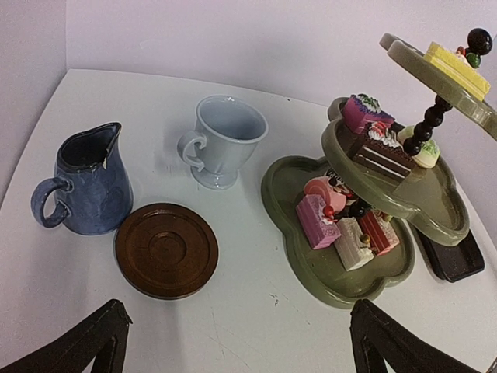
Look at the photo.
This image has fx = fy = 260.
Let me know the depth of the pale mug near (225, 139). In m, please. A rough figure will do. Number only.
0.27

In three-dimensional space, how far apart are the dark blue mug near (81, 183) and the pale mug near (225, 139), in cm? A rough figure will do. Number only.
15

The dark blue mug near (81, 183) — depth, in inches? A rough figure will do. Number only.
8

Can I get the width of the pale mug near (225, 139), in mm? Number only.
76

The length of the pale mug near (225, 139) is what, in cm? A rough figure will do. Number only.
12

